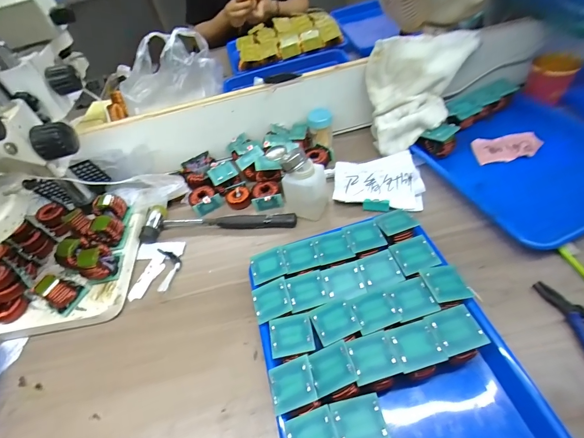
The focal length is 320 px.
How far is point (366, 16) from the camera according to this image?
3.456 feet

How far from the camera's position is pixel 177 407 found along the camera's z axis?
37.8 centimetres

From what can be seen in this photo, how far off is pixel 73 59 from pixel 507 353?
927 millimetres

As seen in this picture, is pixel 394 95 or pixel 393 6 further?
pixel 393 6

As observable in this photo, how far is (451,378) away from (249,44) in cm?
96.2

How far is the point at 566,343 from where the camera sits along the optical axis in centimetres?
34.8

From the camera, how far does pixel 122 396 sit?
396 millimetres

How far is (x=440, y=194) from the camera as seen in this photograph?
0.54 metres

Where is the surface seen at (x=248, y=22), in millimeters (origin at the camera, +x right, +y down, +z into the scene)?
(-152, -695, 1129)

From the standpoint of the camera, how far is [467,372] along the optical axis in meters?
0.35

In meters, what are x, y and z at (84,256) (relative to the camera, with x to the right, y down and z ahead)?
(-0.297, 0.053, 0.456)

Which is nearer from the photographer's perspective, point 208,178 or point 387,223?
point 387,223

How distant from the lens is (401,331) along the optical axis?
342 millimetres

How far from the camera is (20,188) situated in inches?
16.24

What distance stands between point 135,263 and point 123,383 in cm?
19.1

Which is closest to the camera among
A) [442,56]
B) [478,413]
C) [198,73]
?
[478,413]

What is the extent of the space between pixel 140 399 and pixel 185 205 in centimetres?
33.2

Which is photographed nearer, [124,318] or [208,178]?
[124,318]

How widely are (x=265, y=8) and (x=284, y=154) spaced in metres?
0.92

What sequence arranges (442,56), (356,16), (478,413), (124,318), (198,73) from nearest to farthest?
(478,413)
(124,318)
(442,56)
(198,73)
(356,16)

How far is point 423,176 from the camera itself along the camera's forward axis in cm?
56.4

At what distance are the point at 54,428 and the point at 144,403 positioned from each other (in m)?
0.11

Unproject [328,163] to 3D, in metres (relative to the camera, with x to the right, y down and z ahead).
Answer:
(0.070, -0.106, 0.616)
